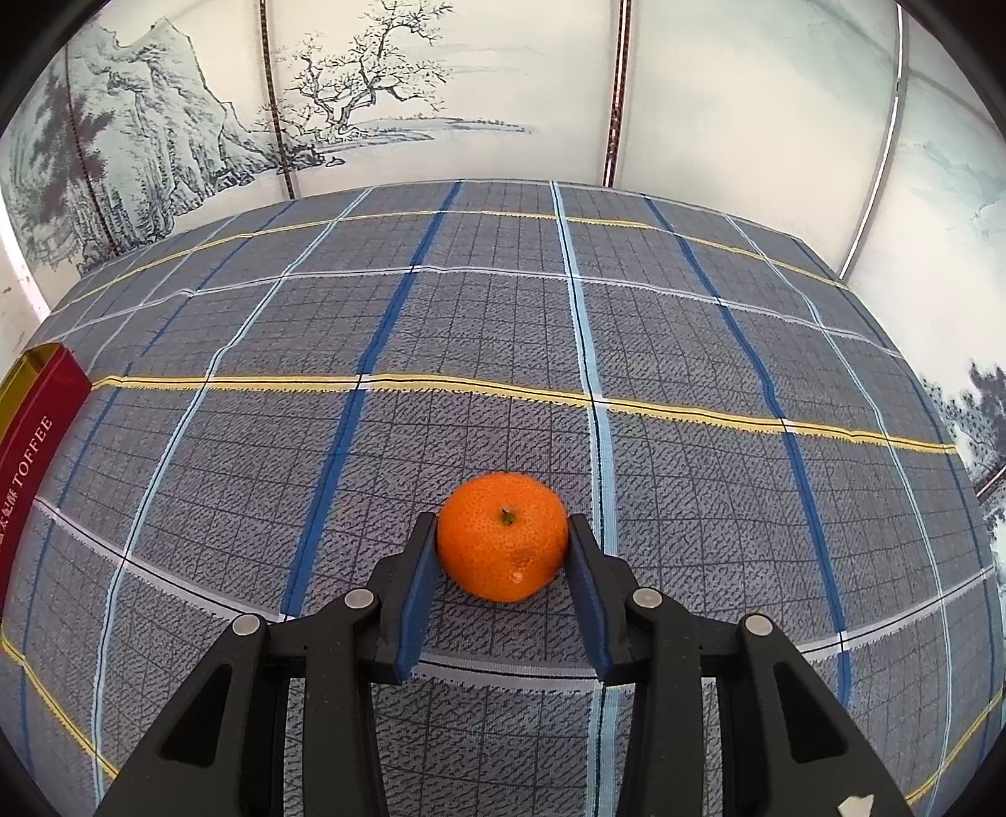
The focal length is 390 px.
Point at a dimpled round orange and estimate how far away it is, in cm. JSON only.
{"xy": [501, 528], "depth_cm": 9.8}
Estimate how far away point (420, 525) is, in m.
0.104
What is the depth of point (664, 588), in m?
0.114
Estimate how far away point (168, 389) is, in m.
0.172
